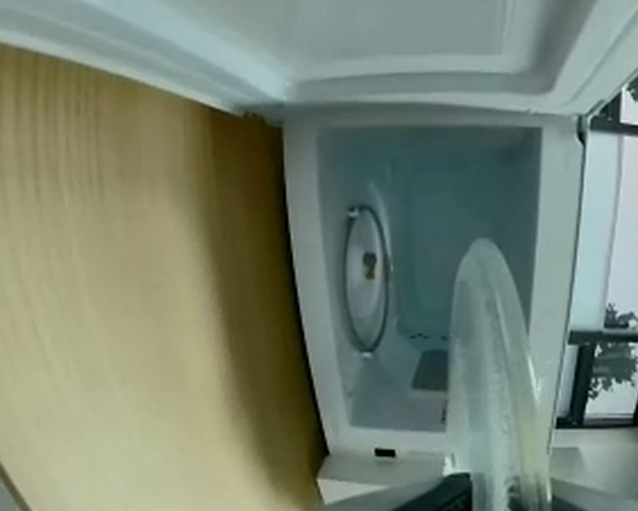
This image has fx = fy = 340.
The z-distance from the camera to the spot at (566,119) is 20 cm.
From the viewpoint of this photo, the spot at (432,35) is 15 cm away.
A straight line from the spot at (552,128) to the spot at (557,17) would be 12 cm long.
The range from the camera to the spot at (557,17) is 11 cm.
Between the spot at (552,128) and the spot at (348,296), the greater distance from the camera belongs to the spot at (348,296).
